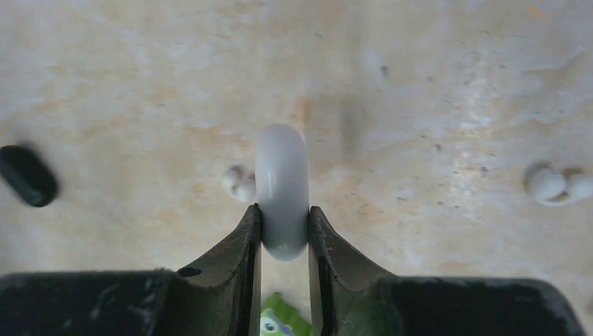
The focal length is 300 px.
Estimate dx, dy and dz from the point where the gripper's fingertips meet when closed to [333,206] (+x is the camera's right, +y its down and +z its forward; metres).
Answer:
(0.030, 0.005, 0.069)

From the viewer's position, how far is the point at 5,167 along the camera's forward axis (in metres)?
0.281

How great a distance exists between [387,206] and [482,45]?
10.9 centimetres

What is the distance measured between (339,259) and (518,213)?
158mm

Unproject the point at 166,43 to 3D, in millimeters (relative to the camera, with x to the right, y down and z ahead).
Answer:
(-93, -90, 214)

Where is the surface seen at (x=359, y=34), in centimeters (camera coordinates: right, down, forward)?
(3.7, -7.9, 17.5)

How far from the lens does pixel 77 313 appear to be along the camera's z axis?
31mm

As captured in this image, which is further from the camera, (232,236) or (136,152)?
(136,152)

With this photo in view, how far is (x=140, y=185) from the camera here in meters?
0.268

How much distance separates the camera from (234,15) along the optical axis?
0.193 m

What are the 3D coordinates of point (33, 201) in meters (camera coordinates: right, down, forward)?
(-0.253, 0.030, 0.288)

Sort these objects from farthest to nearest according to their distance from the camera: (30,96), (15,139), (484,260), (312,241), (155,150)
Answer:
1. (15,139)
2. (30,96)
3. (155,150)
4. (484,260)
5. (312,241)

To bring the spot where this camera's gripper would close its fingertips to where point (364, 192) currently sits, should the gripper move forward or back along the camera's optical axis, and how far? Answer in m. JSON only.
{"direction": "forward", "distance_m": 0.058}

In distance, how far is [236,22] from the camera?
19.4 cm

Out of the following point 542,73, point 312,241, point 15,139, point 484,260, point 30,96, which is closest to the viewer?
point 312,241

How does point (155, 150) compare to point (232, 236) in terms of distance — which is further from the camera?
point (155, 150)

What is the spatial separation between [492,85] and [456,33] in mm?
34

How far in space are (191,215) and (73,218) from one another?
0.153 m

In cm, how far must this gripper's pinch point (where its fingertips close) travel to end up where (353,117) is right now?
8.0

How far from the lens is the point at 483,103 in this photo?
168 millimetres

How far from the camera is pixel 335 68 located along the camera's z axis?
0.185 meters

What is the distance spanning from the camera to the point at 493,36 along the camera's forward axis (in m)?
0.157

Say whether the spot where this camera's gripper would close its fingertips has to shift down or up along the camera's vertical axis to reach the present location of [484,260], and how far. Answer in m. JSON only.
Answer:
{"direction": "down", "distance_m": 0.039}

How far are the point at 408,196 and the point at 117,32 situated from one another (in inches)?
9.46

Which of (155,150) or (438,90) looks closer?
(438,90)

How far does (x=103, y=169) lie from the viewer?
0.276 meters

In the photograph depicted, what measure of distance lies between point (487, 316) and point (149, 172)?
0.272 meters
